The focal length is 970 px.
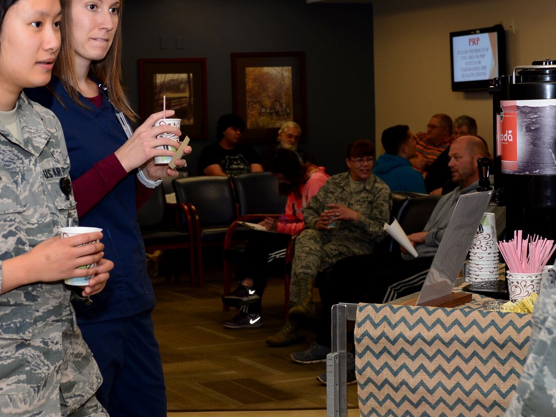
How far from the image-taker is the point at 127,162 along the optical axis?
82.7 inches

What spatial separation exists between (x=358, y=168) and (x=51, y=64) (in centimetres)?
458

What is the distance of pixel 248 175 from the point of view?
9222 millimetres

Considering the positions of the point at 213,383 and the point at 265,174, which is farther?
the point at 265,174

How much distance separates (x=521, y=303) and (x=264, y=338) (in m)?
4.38

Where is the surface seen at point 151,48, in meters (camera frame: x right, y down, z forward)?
(-1.57, -1.98, 12.03)

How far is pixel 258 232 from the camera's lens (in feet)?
23.6

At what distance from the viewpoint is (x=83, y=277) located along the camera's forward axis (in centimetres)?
173

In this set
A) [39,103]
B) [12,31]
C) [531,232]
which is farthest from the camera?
[531,232]

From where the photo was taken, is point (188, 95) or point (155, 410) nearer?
point (155, 410)

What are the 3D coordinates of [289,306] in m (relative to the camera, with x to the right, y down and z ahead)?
(0.08, 0.71, 7.00)

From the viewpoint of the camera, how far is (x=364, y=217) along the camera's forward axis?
622 cm

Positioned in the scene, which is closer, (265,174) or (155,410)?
(155,410)

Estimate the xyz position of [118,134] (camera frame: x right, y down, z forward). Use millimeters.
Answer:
(-372, -174, 2270)

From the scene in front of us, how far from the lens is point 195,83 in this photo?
481 inches

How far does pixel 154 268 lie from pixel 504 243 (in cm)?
605

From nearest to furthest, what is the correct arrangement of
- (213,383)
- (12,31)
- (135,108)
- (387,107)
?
(12,31), (213,383), (135,108), (387,107)

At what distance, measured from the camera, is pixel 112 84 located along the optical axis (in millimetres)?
2302

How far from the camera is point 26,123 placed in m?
1.84

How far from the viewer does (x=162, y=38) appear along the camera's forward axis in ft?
39.5

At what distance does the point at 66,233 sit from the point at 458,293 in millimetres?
1214

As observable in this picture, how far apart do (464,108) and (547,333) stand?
10408mm

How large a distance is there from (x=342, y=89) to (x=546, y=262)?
10.7 metres
